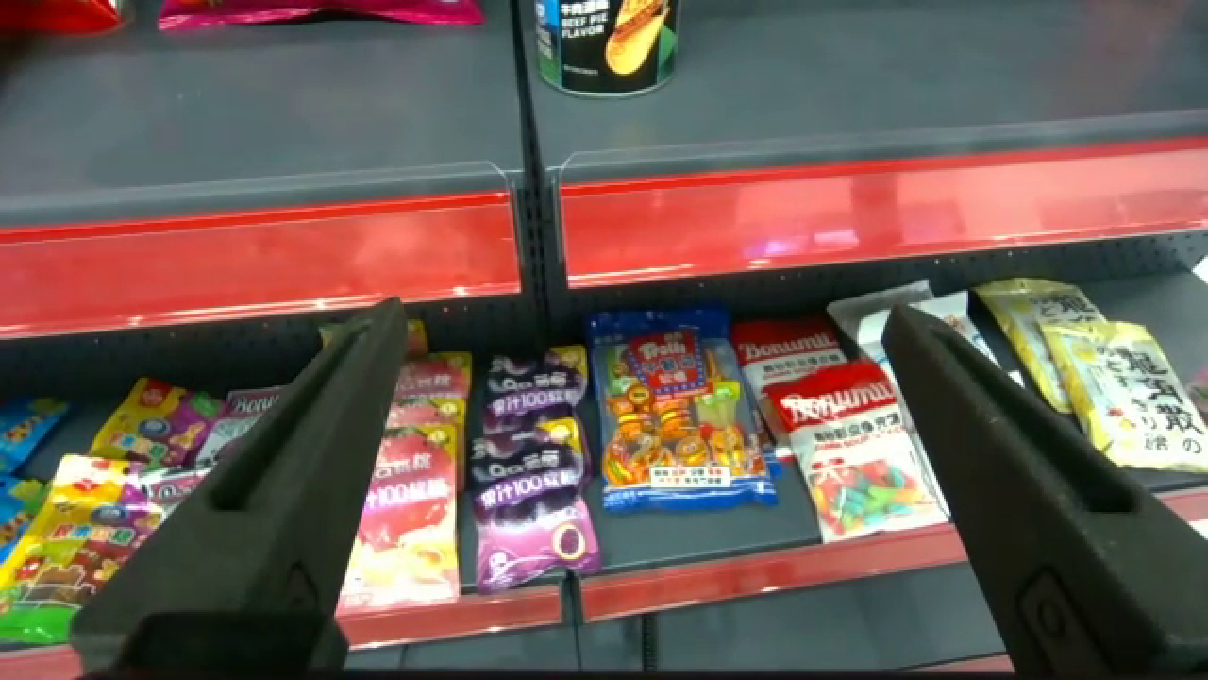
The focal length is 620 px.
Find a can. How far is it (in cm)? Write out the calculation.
Position in the image: (606, 38)
Edge pixels: (538, 48), (676, 48)
Apparent size = 676 − 538 = 138 px
Real size ≈ 6.1 cm
Depth = focal length × real size / apparent size = 620 × 6.1 / 138 = 27.4 cm
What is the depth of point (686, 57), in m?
0.293
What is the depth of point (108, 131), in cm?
26.1
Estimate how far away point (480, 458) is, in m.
0.613
